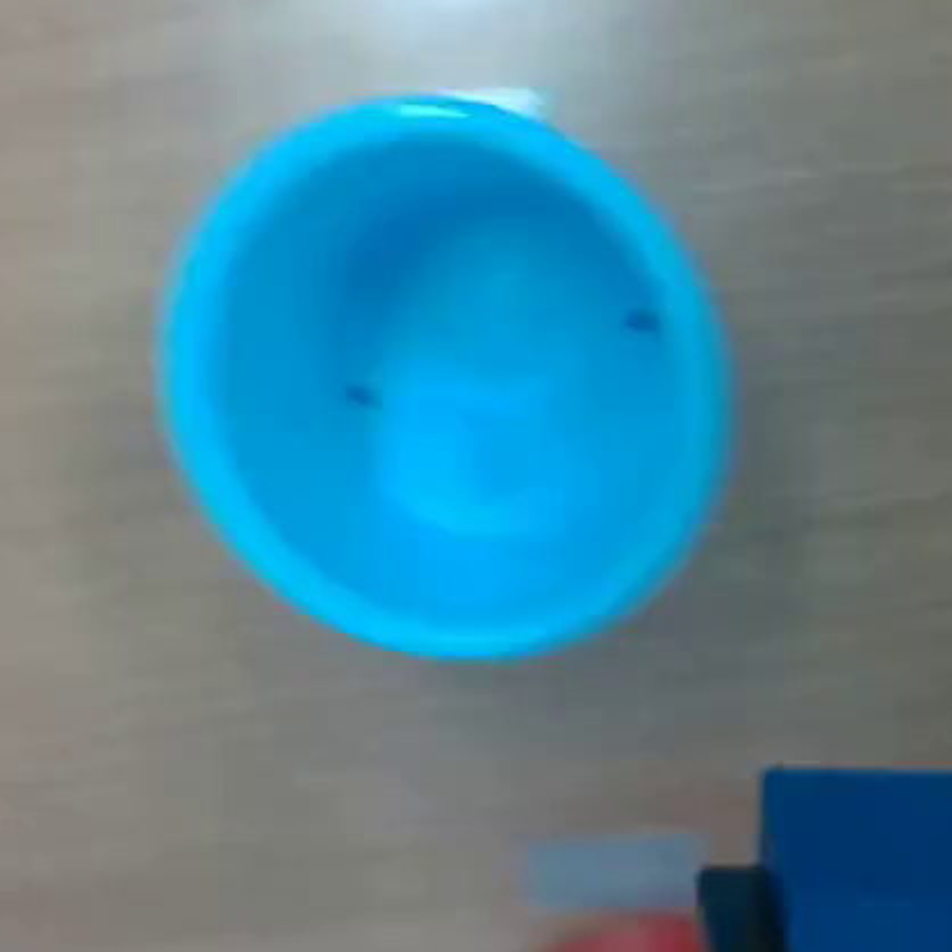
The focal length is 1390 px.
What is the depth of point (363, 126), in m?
0.243
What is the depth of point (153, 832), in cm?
34.8
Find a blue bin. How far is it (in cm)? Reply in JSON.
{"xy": [447, 376], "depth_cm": 31.8}
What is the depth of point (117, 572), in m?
0.338
